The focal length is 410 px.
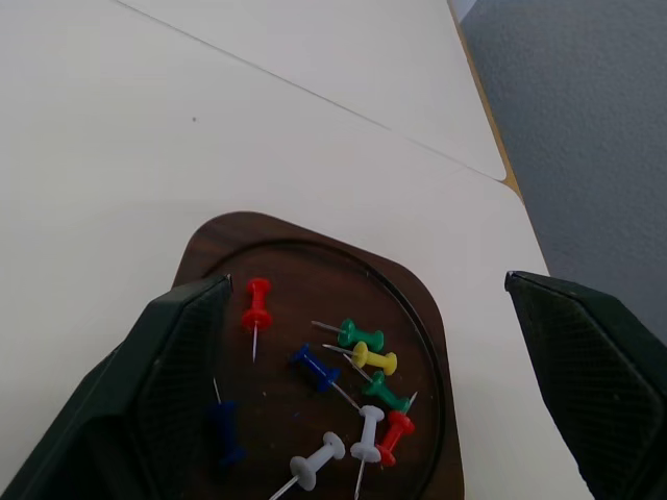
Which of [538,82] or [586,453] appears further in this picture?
[538,82]

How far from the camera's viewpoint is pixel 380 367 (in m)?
0.17

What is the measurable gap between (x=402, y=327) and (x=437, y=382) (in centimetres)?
2.7

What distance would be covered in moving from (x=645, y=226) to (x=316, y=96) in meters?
0.31

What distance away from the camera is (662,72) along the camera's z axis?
1.087ft

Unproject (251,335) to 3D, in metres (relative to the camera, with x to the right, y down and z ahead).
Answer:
(-0.027, 0.031, 0.147)

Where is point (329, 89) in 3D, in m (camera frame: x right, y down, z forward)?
(0.001, -0.101, 0.255)

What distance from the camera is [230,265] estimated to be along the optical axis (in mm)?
151

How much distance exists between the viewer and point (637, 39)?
346 mm

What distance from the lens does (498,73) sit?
463 millimetres

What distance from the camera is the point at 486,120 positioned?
1.134 ft

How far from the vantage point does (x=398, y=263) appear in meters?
0.20

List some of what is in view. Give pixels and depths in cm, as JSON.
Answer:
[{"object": "tray", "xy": [314, 245], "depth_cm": 17.8}]

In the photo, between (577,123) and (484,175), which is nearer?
(484,175)

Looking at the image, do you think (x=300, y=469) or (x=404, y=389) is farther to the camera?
(x=404, y=389)

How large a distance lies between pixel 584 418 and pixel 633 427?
12mm

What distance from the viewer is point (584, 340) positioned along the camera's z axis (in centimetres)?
7.1
